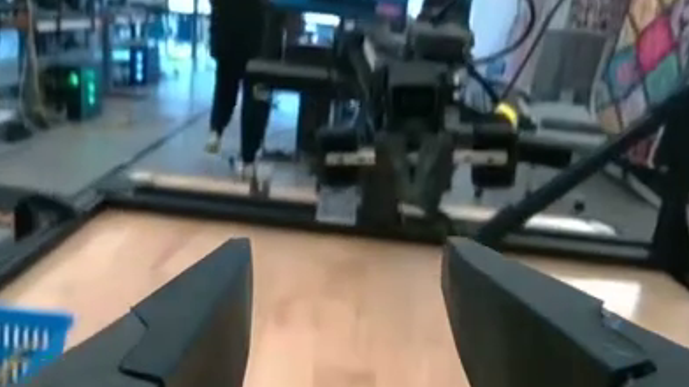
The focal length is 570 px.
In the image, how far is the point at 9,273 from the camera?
52.1 cm

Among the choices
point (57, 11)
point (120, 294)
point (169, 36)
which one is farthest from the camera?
point (169, 36)

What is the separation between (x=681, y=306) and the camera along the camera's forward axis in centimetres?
65.1

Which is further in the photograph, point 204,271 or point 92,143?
point 92,143

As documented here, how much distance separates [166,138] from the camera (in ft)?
14.066

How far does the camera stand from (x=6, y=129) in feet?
12.635

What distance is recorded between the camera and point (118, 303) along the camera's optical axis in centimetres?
51.4

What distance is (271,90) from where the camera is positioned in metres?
1.338

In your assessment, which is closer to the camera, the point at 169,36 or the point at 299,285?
the point at 299,285

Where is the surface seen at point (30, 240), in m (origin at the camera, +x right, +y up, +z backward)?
(-0.338, -0.050, -0.586)

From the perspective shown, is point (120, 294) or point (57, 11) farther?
point (57, 11)

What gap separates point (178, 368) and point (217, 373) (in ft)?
0.059

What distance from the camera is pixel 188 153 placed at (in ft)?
12.989

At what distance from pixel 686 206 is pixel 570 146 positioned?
46.9cm

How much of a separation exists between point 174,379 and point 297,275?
1.832ft

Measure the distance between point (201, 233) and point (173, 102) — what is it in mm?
4732

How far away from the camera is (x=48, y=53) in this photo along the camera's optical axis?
4.492 m

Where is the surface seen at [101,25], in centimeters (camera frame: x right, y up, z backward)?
(-215.8, 148.5, -481.7)

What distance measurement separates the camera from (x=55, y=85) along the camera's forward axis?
4464 mm

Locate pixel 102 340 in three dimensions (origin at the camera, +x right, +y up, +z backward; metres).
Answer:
(-0.028, -0.017, -0.064)

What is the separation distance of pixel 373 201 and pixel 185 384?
2.208 feet

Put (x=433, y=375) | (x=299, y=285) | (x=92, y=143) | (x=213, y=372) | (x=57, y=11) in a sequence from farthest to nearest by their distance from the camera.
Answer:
(x=57, y=11) > (x=92, y=143) > (x=299, y=285) > (x=433, y=375) > (x=213, y=372)

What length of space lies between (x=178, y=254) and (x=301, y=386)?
0.260 m
